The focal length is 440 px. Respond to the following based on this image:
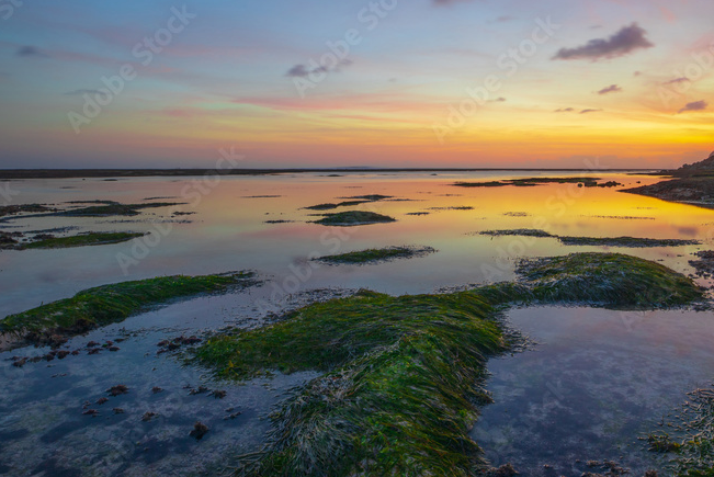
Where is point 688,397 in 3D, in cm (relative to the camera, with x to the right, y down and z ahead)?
(537, 259, 630)

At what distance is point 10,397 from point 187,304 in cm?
573

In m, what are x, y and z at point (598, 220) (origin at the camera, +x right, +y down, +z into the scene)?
(17.57, -1.24, 29.60)

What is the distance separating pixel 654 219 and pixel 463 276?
72.2 feet

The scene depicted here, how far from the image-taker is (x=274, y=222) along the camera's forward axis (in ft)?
109

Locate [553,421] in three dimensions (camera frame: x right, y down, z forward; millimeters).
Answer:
(2972, 2770, 6138)

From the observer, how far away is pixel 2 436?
7109mm

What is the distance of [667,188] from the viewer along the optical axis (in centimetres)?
5159

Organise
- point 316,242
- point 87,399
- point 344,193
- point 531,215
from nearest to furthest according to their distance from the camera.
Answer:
1. point 87,399
2. point 316,242
3. point 531,215
4. point 344,193

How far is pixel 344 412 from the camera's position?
609 cm

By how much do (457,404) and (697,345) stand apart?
5.77 m

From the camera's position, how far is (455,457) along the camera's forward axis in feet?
17.8

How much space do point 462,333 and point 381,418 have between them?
3.82 m

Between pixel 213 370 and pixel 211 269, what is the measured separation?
10.1 meters

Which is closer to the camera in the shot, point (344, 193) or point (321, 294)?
point (321, 294)

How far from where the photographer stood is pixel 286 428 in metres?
6.44

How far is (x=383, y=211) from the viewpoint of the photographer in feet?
129

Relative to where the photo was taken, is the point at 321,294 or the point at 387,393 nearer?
the point at 387,393

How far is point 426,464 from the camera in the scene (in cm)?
506

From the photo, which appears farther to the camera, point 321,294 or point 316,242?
point 316,242

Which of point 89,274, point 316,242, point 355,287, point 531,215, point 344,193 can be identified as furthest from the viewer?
point 344,193

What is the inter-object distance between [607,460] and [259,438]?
4786mm

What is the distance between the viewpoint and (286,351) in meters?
9.47
